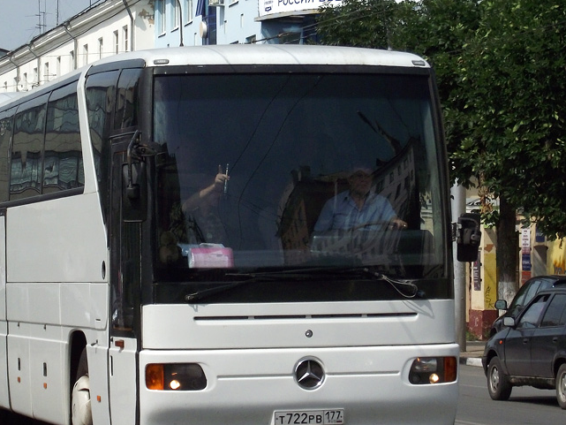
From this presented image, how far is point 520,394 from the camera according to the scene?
880 inches

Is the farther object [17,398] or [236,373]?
[17,398]

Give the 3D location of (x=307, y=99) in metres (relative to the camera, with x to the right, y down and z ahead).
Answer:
(0.18, -0.82, 10.46)

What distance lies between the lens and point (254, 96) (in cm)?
1037

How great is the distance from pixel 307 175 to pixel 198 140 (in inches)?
32.3

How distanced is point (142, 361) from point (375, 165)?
2.22m

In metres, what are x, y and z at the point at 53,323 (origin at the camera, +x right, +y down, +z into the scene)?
(-1.98, 0.96, 12.30)

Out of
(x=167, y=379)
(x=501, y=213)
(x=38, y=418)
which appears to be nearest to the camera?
(x=167, y=379)

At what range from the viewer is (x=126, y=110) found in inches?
411

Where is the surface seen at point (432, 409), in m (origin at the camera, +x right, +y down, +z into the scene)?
(1.07, 1.42, 10.35)

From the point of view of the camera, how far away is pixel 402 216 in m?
10.4

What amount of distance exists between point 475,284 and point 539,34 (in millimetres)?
19073

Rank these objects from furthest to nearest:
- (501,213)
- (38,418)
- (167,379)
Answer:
(501,213), (38,418), (167,379)

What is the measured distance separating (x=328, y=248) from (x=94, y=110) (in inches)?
92.4

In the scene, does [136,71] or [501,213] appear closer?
[136,71]

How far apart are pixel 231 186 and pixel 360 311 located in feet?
4.19

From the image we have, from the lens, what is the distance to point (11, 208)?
547 inches

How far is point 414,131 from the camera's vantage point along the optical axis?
35.0ft

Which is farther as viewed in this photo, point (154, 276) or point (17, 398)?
point (17, 398)

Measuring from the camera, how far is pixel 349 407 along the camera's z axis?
10121 mm

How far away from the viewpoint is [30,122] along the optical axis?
13441 mm

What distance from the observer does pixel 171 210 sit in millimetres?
9970

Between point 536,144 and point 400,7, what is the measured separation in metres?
7.07
